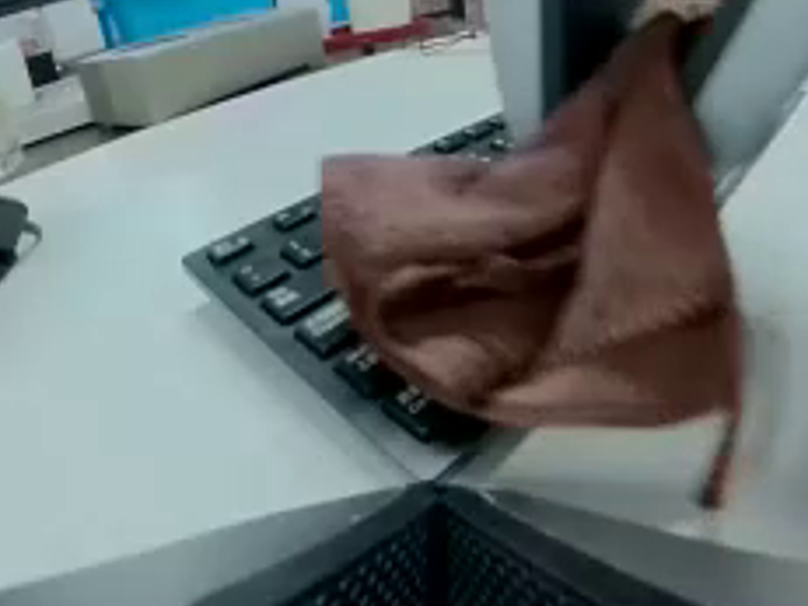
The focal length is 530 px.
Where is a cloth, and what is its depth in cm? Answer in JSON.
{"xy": [550, 264], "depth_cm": 10.7}
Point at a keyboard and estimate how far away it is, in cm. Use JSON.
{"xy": [288, 278], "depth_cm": 16.8}
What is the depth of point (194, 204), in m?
0.28
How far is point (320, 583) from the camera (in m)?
0.07
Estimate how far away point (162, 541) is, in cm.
10.9
